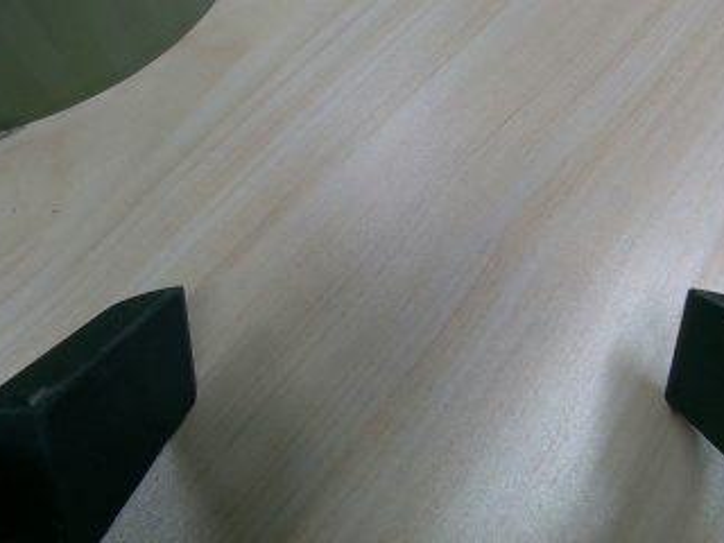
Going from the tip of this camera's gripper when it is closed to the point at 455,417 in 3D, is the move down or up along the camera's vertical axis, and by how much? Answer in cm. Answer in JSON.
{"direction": "down", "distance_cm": 2.1}

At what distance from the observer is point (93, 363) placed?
0.206 feet

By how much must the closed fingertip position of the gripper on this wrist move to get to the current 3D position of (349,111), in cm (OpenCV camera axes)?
(-1.9, -5.1, 2.0)

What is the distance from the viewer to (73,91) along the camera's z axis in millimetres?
135

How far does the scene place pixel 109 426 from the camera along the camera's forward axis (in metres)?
0.07

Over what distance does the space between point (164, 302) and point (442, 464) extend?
58 mm

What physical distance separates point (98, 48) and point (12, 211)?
47 mm

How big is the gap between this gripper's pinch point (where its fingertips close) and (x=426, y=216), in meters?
0.02

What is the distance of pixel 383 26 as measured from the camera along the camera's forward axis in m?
0.15

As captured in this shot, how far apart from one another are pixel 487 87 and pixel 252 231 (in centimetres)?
7.6

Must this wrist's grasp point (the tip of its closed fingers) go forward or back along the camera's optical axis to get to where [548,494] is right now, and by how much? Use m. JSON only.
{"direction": "back", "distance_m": 0.024}

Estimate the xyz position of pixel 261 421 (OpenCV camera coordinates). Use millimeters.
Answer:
(-20, 30, 98)

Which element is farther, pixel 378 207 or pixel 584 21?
pixel 584 21

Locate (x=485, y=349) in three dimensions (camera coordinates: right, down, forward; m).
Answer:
(0.026, 0.016, 0.102)

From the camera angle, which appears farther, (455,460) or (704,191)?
(704,191)

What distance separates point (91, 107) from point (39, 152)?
1.8 cm

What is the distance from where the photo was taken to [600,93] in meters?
0.13

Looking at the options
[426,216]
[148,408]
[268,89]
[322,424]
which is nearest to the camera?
[148,408]

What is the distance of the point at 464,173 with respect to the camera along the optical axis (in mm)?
123

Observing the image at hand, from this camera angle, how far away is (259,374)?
10.2 centimetres

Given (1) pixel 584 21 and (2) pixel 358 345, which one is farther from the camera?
(1) pixel 584 21

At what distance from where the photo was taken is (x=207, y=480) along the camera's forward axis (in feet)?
0.31

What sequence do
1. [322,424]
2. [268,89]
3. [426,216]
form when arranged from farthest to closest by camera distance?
[268,89] > [426,216] > [322,424]

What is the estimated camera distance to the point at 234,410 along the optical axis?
99mm

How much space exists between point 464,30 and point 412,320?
94 millimetres

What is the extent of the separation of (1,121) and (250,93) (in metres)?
0.06

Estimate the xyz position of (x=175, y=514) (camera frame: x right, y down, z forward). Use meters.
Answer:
(-0.034, 0.045, 0.091)
